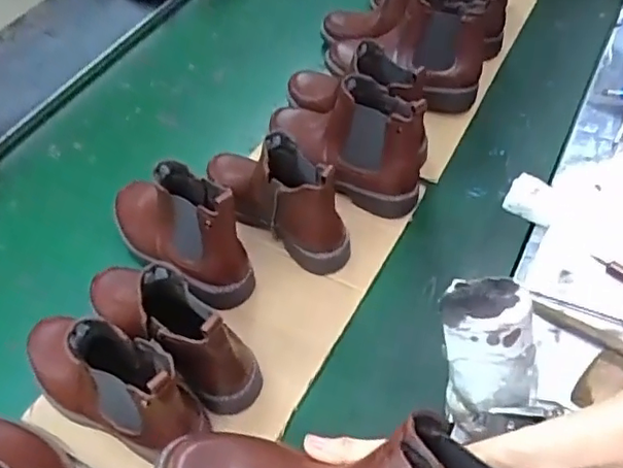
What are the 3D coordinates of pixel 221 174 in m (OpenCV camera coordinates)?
(-0.123, -0.081, 0.851)

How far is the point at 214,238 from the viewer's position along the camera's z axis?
2.272 ft

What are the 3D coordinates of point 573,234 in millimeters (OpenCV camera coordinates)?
(315, 1, 735)

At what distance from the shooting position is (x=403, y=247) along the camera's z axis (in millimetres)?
824

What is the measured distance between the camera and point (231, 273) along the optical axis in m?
0.72

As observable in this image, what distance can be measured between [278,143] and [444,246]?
27.9cm

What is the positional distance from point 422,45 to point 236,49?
385 mm

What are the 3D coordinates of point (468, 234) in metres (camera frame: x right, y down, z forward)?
(0.220, 0.001, 0.862)

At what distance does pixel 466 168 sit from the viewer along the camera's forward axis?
2.916 ft

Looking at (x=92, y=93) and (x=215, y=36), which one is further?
(x=215, y=36)

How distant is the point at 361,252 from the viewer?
0.80 metres

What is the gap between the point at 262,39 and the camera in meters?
1.17

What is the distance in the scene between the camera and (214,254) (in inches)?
27.87

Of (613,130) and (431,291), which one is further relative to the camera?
(613,130)

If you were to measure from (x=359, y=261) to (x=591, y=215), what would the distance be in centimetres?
28.7

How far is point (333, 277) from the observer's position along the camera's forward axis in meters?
0.78

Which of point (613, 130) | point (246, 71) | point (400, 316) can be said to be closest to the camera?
point (400, 316)

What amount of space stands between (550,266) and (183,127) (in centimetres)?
64.7

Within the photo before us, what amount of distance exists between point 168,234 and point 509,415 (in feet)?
1.38

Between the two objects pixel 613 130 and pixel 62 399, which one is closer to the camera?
pixel 62 399

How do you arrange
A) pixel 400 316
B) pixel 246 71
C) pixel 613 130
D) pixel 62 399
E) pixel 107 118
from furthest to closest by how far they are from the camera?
pixel 246 71
pixel 107 118
pixel 613 130
pixel 400 316
pixel 62 399

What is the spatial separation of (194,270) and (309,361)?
0.17 metres

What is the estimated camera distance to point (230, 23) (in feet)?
3.88
